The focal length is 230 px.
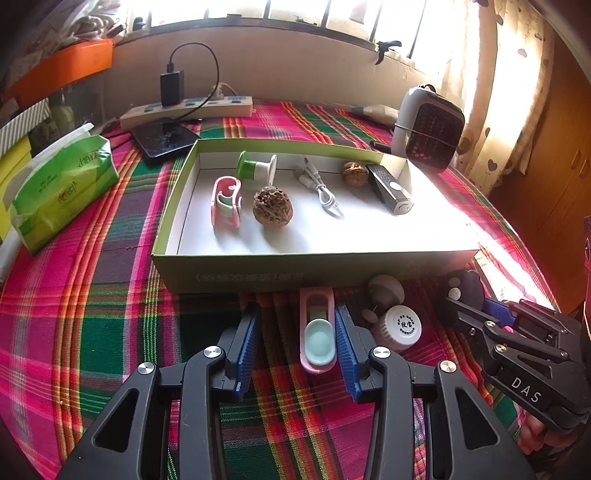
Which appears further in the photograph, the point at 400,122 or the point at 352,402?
the point at 400,122

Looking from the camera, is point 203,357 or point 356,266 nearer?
point 203,357

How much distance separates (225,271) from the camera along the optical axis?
0.112m

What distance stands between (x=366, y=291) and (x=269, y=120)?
13.19 inches

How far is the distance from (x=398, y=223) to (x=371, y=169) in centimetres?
6.6

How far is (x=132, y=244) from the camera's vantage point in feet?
0.464

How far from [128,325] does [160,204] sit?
0.365 feet

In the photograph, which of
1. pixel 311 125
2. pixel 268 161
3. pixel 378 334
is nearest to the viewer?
pixel 378 334

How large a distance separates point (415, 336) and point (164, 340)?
144mm

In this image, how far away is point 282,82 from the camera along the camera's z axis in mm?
442

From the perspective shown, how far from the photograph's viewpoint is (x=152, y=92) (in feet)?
1.163

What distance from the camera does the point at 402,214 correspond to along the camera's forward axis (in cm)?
21.3

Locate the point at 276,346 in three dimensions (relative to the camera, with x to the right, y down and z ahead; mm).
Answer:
(-10, 52, 118)

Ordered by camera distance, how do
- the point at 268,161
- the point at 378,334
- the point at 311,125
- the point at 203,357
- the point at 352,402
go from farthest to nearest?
the point at 311,125 > the point at 268,161 > the point at 378,334 > the point at 352,402 > the point at 203,357

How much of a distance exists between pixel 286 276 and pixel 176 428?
0.343 ft

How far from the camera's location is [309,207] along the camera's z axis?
0.645 feet

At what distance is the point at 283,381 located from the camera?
0.105 metres

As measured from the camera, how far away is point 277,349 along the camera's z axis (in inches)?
4.60

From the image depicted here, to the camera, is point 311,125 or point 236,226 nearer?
point 236,226

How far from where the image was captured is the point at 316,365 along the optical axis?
10.2 cm

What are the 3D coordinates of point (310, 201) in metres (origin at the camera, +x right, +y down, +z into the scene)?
(0.014, -0.045, 0.202)

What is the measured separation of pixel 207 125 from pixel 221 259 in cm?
29.8

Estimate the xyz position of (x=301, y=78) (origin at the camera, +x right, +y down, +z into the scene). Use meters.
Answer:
(0.014, -0.425, 0.442)
